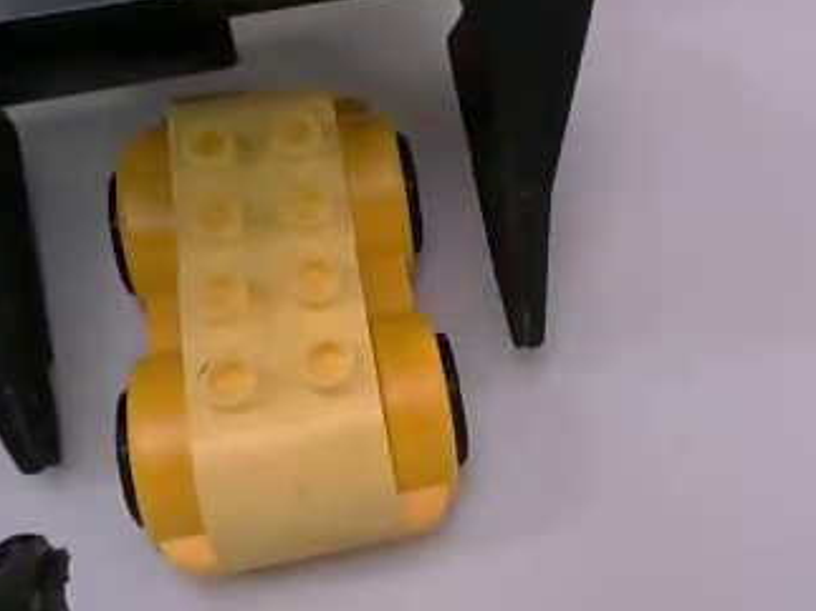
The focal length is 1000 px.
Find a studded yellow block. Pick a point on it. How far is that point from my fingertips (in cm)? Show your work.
Where the fingertips would meet: pixel (551, 586), depth ≈ 9.5 cm
Studded yellow block: pixel (291, 415), depth ≈ 16.3 cm
Ahead = object depth − fingertip depth = 16.3 − 9.5 = 6.8 cm
Right of the fingertips ≈ -4.2 cm
Down from the fingertips ≈ -0.3 cm
Distance = √(ahead² + right² + down²) = √(6.8² + (-4.2)² + (-0.3)²) = 8.0 cm
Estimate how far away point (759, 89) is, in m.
0.26
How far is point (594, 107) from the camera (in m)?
0.25
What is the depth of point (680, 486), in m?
0.20
